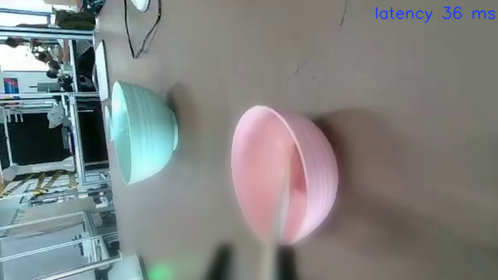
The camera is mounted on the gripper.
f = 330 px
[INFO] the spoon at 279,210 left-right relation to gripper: Right.
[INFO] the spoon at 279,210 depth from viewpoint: 0.239 meters.
